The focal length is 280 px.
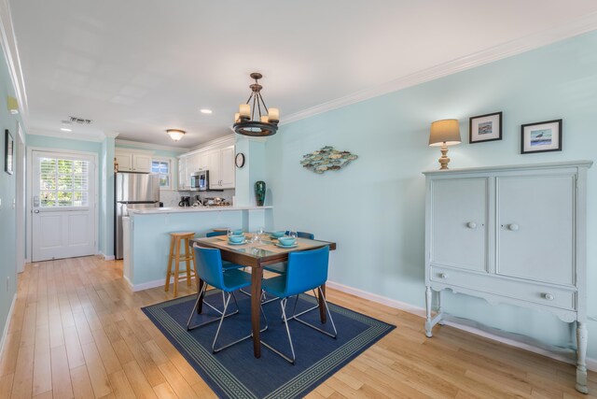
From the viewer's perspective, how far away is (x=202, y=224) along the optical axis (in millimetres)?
4219

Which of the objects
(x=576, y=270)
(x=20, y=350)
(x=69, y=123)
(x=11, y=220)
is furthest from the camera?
(x=69, y=123)

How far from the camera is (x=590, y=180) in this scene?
6.70ft

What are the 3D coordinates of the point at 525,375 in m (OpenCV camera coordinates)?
(1.59, 1.23, 1.99)

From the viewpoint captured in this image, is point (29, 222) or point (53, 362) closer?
point (53, 362)

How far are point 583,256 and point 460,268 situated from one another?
74cm

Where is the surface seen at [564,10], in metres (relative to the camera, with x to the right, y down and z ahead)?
(1.81, -1.28, 1.93)

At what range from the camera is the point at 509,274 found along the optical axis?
2090 mm

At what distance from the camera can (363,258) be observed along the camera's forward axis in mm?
3406

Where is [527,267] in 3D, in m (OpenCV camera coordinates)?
(1.63, 0.49, 2.02)

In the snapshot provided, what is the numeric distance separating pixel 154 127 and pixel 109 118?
698 millimetres

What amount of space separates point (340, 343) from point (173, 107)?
3507 mm

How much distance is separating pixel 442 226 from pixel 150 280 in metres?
3.54

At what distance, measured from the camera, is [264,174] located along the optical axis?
4.87 m

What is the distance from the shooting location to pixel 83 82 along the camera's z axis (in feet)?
9.89

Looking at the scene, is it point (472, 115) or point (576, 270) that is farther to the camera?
point (472, 115)

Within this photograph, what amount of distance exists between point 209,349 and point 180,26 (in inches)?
96.7

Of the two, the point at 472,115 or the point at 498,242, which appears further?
the point at 472,115

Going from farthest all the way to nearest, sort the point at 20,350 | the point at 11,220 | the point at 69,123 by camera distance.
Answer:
the point at 69,123 > the point at 11,220 > the point at 20,350

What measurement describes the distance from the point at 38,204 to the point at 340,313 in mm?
5592

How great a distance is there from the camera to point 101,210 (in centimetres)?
565

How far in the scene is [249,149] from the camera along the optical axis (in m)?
4.70

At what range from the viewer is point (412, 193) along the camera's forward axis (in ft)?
9.67
